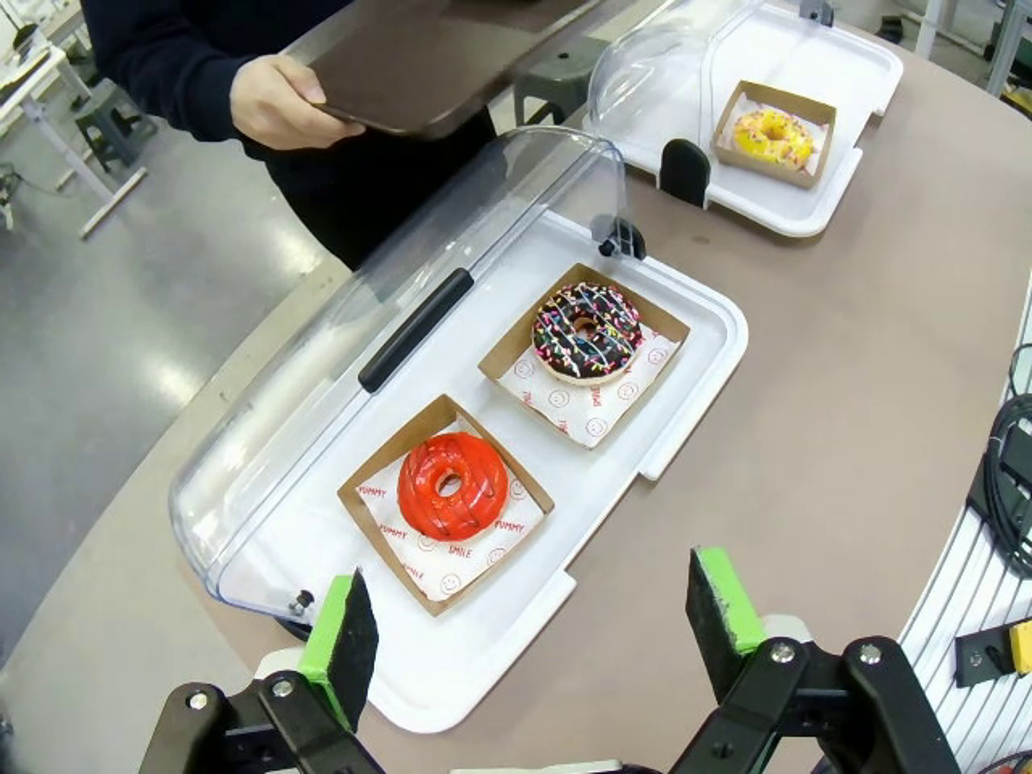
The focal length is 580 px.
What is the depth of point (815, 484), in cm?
44.3
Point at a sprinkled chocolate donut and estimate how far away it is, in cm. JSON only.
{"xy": [586, 334], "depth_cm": 49.7}
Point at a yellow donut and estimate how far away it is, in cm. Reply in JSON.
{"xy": [768, 136], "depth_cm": 57.6}
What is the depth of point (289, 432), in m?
0.342
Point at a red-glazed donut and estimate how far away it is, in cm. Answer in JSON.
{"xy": [453, 455], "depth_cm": 46.6}
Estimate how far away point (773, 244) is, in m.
0.548
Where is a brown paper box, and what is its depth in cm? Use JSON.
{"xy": [808, 108], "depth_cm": 59.2}
